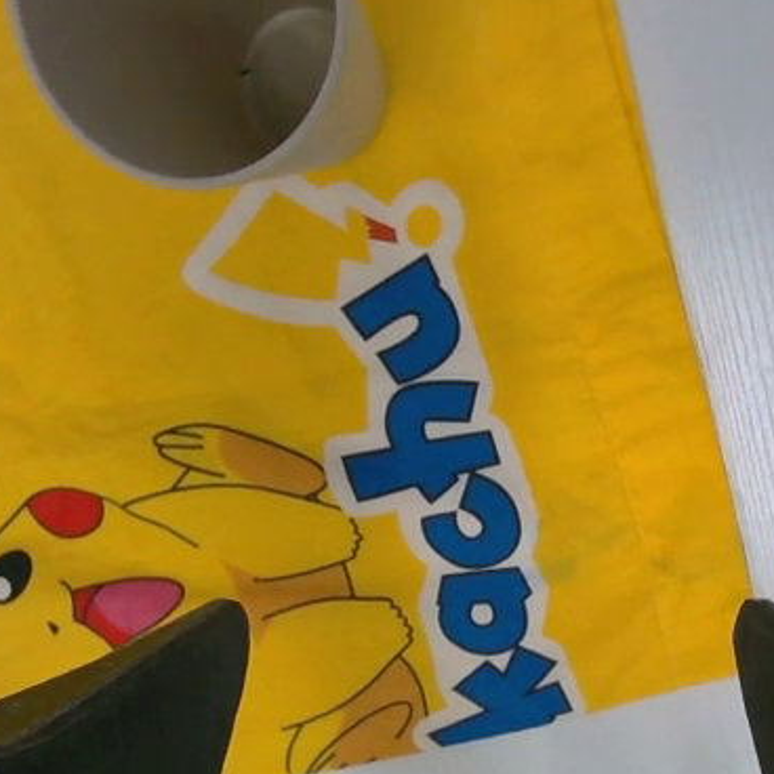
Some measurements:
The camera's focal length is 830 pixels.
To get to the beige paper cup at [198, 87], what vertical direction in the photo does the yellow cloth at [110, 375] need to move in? up
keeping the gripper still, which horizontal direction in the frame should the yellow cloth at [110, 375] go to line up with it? right
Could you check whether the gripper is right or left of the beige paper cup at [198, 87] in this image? right
